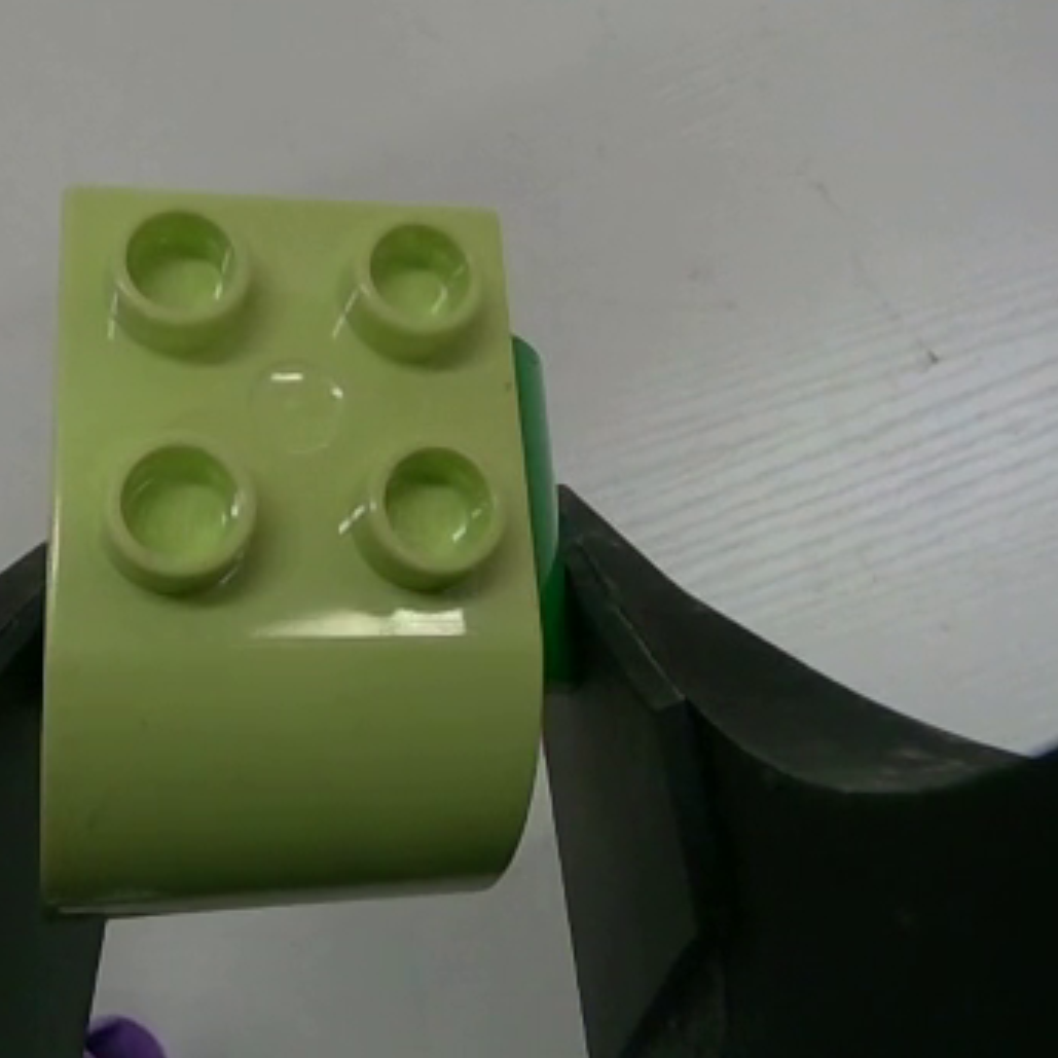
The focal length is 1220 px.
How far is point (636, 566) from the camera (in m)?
0.114
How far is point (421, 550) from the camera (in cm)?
10.0
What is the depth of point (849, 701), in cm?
8.2
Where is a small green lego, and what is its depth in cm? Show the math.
Pixel: (294, 649)
Edges: (286, 896), (309, 205)
Span in pixels = √((309 - 286)² + (896 - 205)²) = 691 px
True span ≈ 5.9 cm
Distance from the camera = focal length · true span / span in pixels = 1220 · 5.9 / 691 = 10.4 cm
